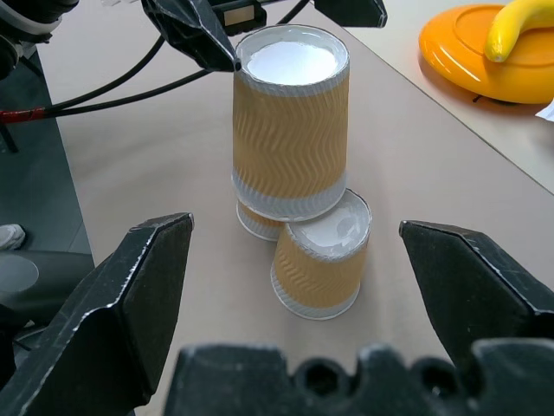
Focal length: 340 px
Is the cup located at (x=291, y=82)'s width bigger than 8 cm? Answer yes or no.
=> no
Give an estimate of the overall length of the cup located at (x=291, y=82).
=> 10.3 cm
